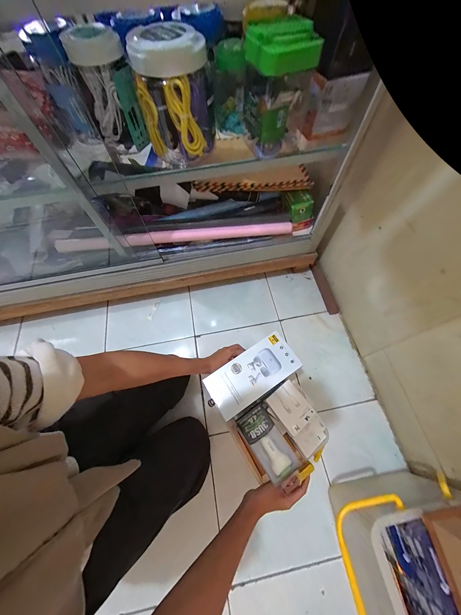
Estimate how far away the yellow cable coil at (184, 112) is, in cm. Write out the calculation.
Opposite edges: (172, 78), (195, 158)
Actual span ≈ 15.7 cm
Apparent span = √((195 − 172)² + (158 − 78)²) = 83 px
Focal length ≈ 210 px
Distance from the camera = focal length × actual span / apparent span = 210 × 15.7 / 83 = 39.7 cm
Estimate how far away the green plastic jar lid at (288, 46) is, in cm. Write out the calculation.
Opposite edges: (244, 45), (323, 45)
Actual span ≈ 12.9 cm
Apparent span = 323 − 244 = 79 px
Distance from the camera = focal length × actual span / apparent span = 210 × 12.9 / 79 = 34.3 cm
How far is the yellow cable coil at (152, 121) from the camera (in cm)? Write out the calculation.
Opposite edges: (138, 74), (163, 159)
Actual span ≈ 18.3 cm
Apparent span = √((163 − 138)² + (159 − 74)²) = 89 px
Distance from the camera = focal length × actual span / apparent span = 210 × 18.3 / 89 = 43.2 cm
